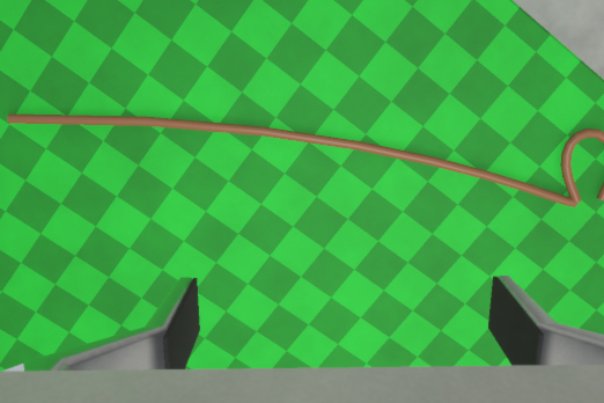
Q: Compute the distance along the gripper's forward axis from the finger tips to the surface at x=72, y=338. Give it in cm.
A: 20.8cm.
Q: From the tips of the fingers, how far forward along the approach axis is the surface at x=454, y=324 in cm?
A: 20.6cm.
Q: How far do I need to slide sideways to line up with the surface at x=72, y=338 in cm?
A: Left: 19.3cm.
